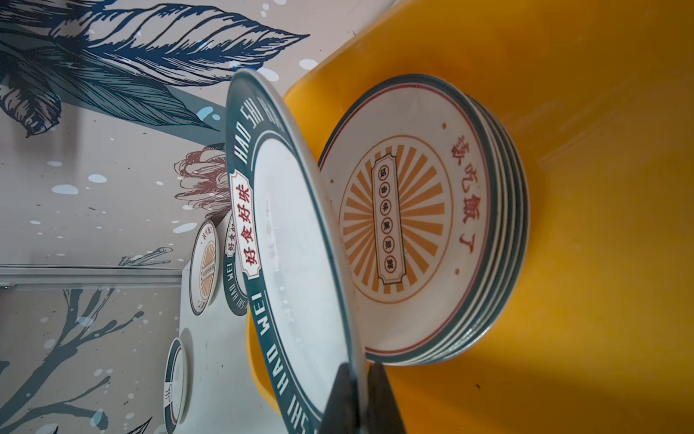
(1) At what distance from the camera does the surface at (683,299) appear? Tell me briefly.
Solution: About 4.4 inches from the camera.
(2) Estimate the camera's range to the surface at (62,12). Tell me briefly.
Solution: Roughly 10.9 inches.
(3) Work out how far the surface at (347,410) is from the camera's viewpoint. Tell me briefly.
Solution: Roughly 2.9 inches from the viewpoint.
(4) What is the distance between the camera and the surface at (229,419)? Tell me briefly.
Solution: Roughly 17.9 inches from the viewpoint.
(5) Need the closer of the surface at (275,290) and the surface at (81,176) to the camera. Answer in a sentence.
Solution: The surface at (275,290) is closest.
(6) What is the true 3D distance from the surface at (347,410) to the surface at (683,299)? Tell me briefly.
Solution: approx 5.7 inches
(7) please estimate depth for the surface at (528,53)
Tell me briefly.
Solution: About 6.5 inches.
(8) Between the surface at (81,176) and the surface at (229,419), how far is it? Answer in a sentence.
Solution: My estimate is 16.5 inches.
